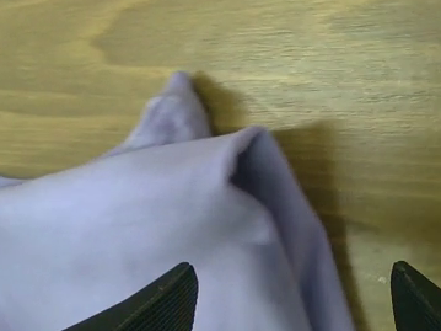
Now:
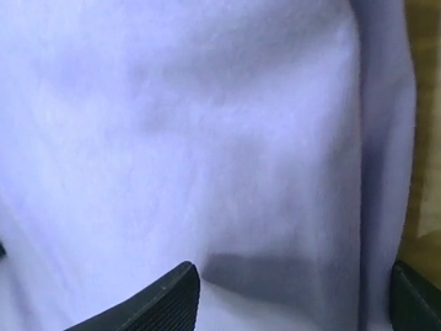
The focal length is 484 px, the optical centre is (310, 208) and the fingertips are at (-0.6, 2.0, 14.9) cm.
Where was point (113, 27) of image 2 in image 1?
[107, 241]
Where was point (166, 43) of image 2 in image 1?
[146, 246]
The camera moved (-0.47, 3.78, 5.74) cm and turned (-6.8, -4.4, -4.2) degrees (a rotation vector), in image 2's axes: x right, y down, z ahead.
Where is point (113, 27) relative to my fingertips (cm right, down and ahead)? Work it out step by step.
In image 1: (107, 241)
Lens distortion: small
With the camera's turn undone = (107, 241) rotated by (6.8, 4.4, 4.2) degrees = (150, 170)
Parallax in y = 170 - 27 = 143 px
Pixels from centre = 170 - 208 = -38 px
Depth = (focal length * move down - pixels from centre * move ahead) / parallax = (484 * 3.78 - (-38) * 5.74) / 143 = (1829.52 - (-218.12)) / 143 = 2047.64 / 143 = 14.3 cm
Right of the camera = (x - centre x) * depth / focal length = (113 - 310) * 14.3 / 484 = -5.8 cm
Down from the camera = (y - centre y) * depth / focal length = (27 - 208) * 14.3 / 484 = -5.3 cm
Offset = (right, down, depth) - fingertips = (-5.8, -5.3, 14.3) - (-0.6, 2.0, 14.9) = (-5.2, -7.3, -0.6) cm
Would the fingertips close on that exact spot? no
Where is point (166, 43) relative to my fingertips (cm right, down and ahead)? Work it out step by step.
In image 1: (146, 246)
Lens distortion: small
With the camera's turn undone = (146, 246) rotated by (6.8, 4.4, 4.2) degrees = (186, 178)
Parallax in y = 178 - 43 = 135 px
Pixels from centre = 178 - 208 = -30 px
Depth = (focal length * move down - pixels from centre * move ahead) / parallax = (484 * 3.78 - (-30) * 5.74) / 135 = (1829.52 - (-172.2)) / 135 = 2001.72 / 135 = 14.8 cm
Right of the camera = (x - centre x) * depth / focal length = (166 - 310) * 14.8 / 484 = -4.4 cm
Down from the camera = (y - centre y) * depth / focal length = (43 - 208) * 14.8 / 484 = -5.0 cm
Offset = (right, down, depth) - fingertips = (-4.4, -5.0, 14.8) - (-0.6, 2.0, 14.9) = (-3.8, -7.0, -0.1) cm
Would the fingertips close on that exact spot? no
